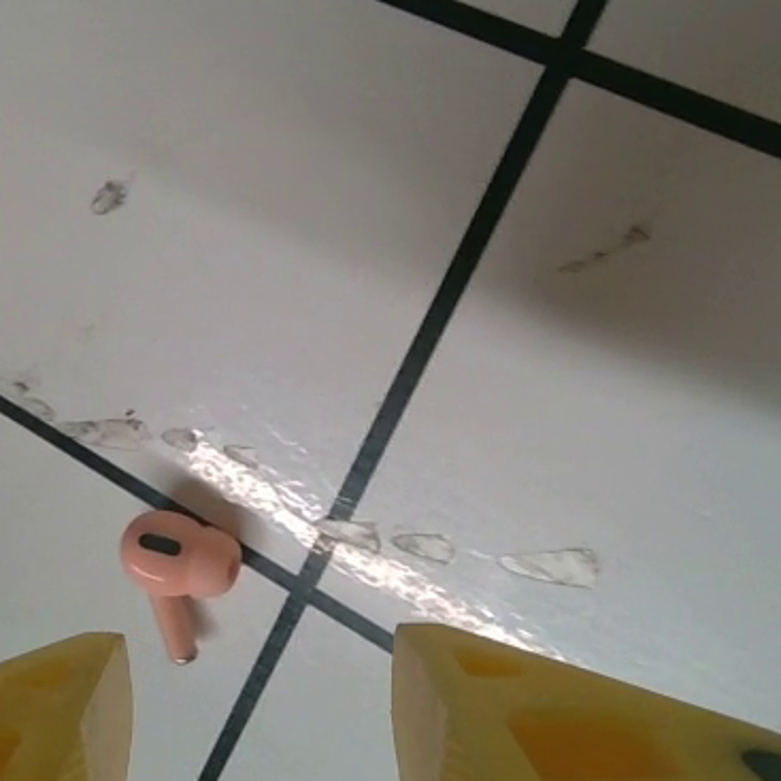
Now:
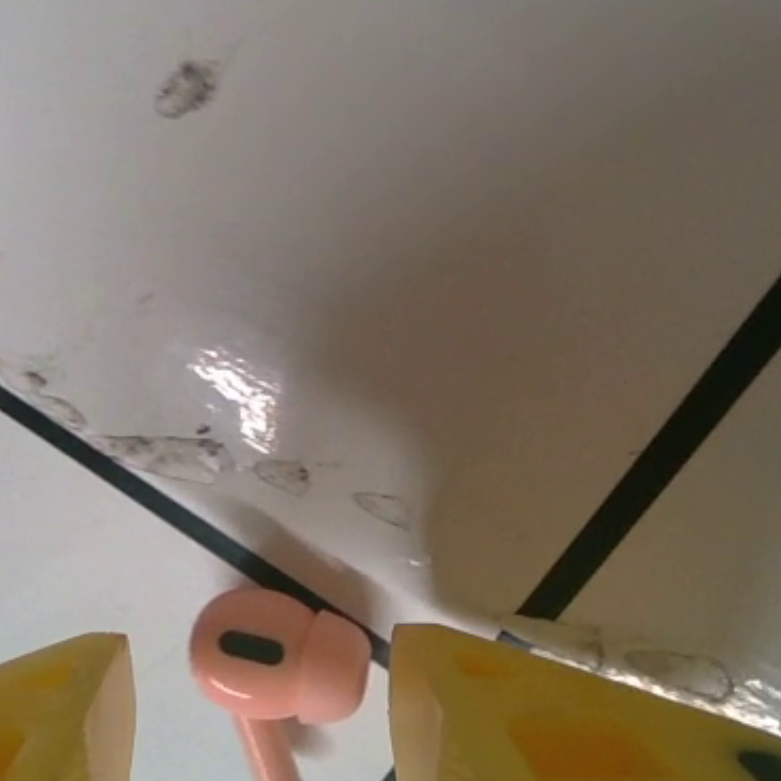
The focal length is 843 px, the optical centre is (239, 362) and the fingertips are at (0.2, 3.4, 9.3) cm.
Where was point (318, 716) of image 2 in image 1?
[203, 592]
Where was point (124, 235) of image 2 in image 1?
[76, 288]
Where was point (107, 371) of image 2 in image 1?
[67, 378]
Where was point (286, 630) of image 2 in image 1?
[183, 535]
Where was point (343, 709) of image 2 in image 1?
[220, 588]
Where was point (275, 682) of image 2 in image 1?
[175, 568]
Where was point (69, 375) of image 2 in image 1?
[43, 382]
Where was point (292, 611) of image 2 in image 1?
[187, 524]
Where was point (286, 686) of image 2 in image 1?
[182, 571]
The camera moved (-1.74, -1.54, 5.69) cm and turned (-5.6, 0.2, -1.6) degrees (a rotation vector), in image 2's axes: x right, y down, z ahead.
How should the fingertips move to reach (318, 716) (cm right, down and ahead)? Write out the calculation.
Same point in image 1: (203, 592)
Lens distortion: small
Corrected for the turn = (203, 592) rotated by (5.6, -0.2, 1.6) degrees = (196, 504)
Shift in y = 504 − 716 = -212 px
Pixels from centre = 504 − 362 = 142 px
Depth = (focal length × move down − pixels from centre × move ahead) / shift = (843 × (-1.54) − 142 × 5.69) / (-212) = (-1298.22 − 807.98) / (-212) = -2106.2 / (-212) = 9.9 cm
Right of the camera = (x − centre x) × depth / focal length = (318 − 239) × 9.9 / 843 = 0.9 cm
Down from the camera = (y − centre y) × depth / focal length = (716 − 362) × 9.9 / 843 = 4.2 cm
Offset = (right, down, depth) − fingertips = (0.9, 4.2, 9.9) − (0.2, 3.4, 9.3) = (0.7, 0.8, 0.6) cm
Between the fingers? yes
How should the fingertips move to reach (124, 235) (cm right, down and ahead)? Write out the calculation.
Same point in image 1: (76, 288)
Lens distortion: small
Corrected for the turn = (76, 288) rotated by (5.6, -0.2, 1.6) degrees = (74, 199)
Shift in x = 74 − 124 = -50 px
Pixels from centre = 74 − 239 = -165 px
Depth = (focal length × move right − pixels from centre × move ahead) / shift = (843 × (-1.74) − (-165) × 5.69) / (-50) = (-1466.82 − (-938.85)) / (-50) = -527.97 / (-50) = 10.6 cm
Right of the camera = (x − centre x) × depth / focal length = (124 − 239) × 10.6 / 843 = -1.4 cm
Down from the camera = (y − centre y) × depth / focal length = (235 − 362) × 10.6 / 843 = -1.6 cm
Offset = (right, down, depth) − fingertips = (-1.4, -1.6, 10.6) − (0.2, 3.4, 9.3) = (-1.6, -5.0, 1.3) cm
Between the fingers? no
